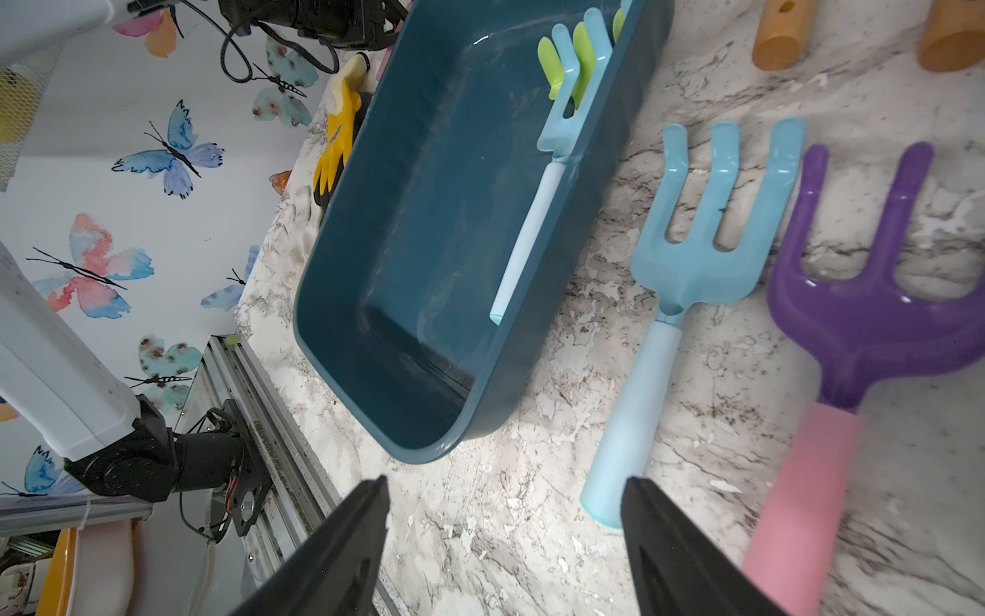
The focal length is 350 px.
Q1. Please state the horizontal and vertical adjustment that aligns the gripper's axis with the blue fork at (x=693, y=265). Answer in mm. No need to be exact. Reply in plain English.
A1. It needs 108 millimetres right and 21 millimetres up.

Q2. How far off is the purple fork at (x=873, y=321) from the hand's fingertips in mm? No need to be exact. Reply in plain English.
A2. That's about 172 millimetres.

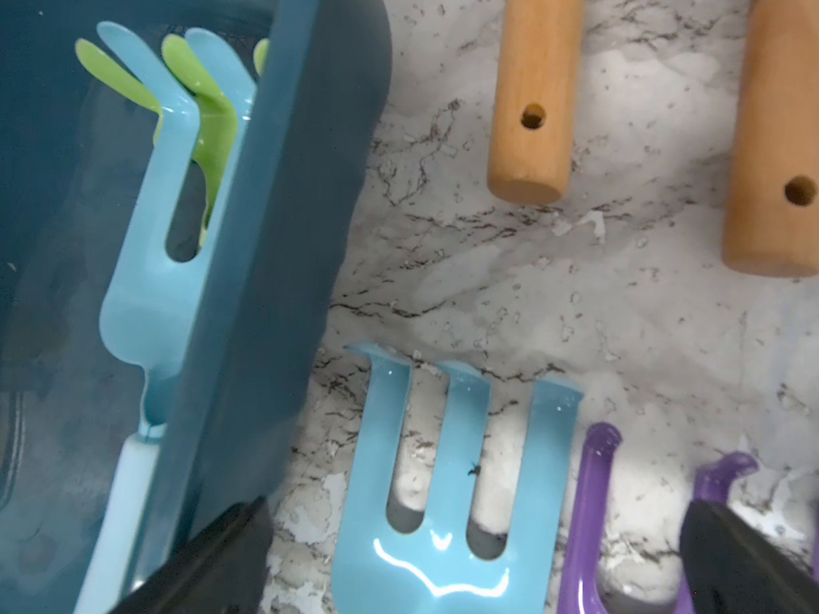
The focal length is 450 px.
Q3. Please state the horizontal and vertical adjustment that aligns the gripper's axis with the light blue hand rake at (x=151, y=269). Answer in mm. No need to be exact. Reply in plain English.
A3. It needs 92 millimetres left and 31 millimetres up.

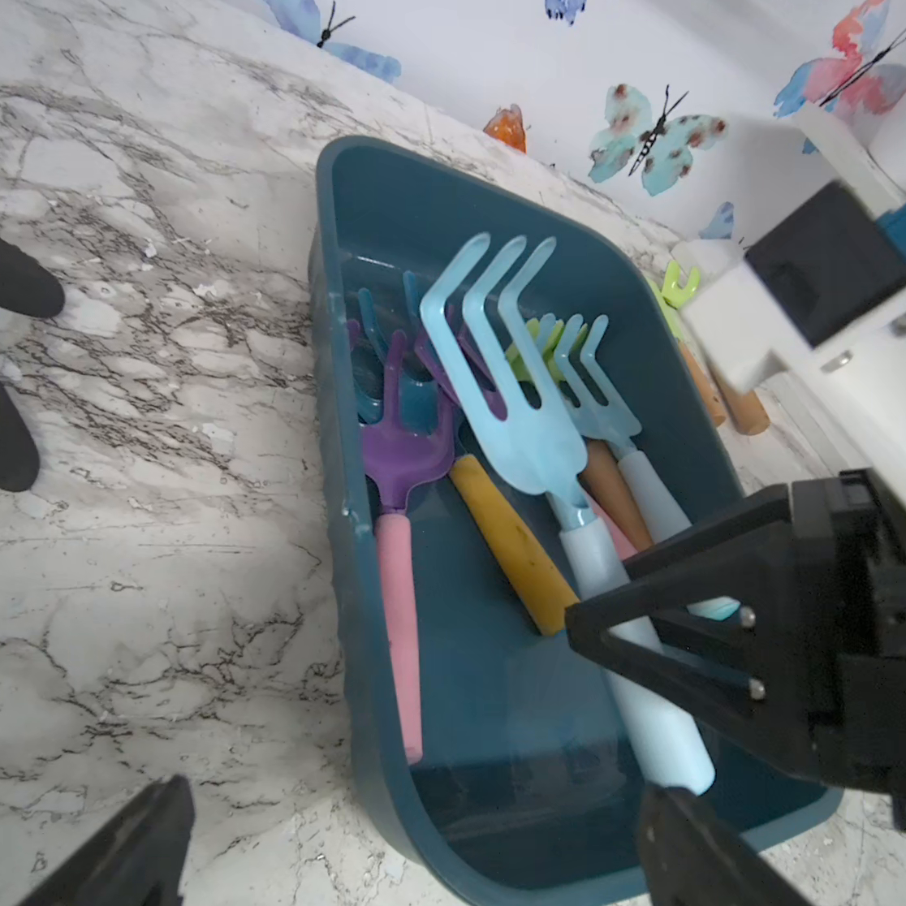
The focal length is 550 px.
Q4. Please state the horizontal and vertical adjustment that aligns the gripper's axis with the hand rake at (x=511, y=396). Answer in mm. No need to be exact. Reply in plain English.
A4. It needs 47 millimetres right and 11 millimetres up.

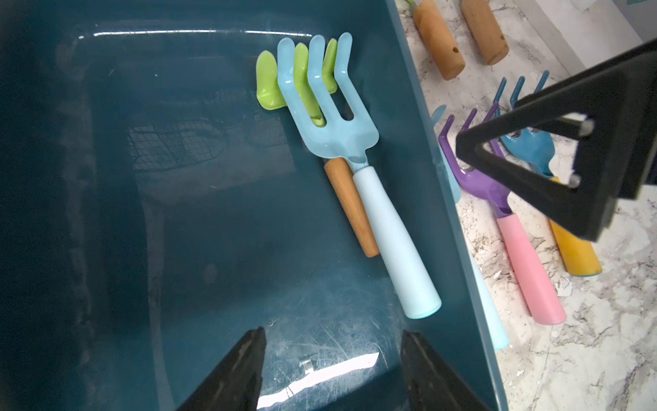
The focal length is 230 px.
Q5. Please state the horizontal and vertical adjustment that aligns the gripper's axis with the pale blue rake. Answer in mm. No need to be exact. Reply in plain English.
A5. It needs 33 millimetres right and 15 millimetres up.

